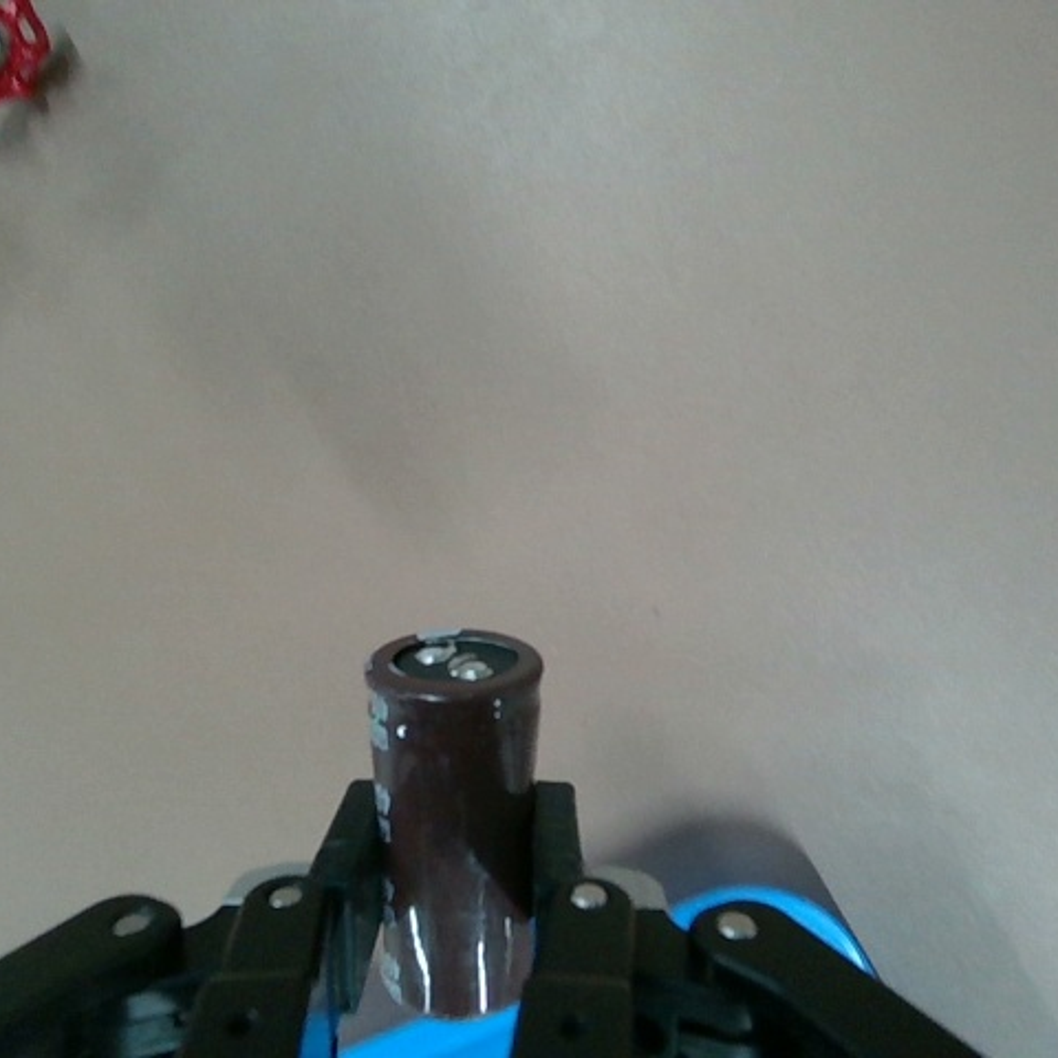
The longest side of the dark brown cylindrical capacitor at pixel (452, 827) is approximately 7 centimetres.
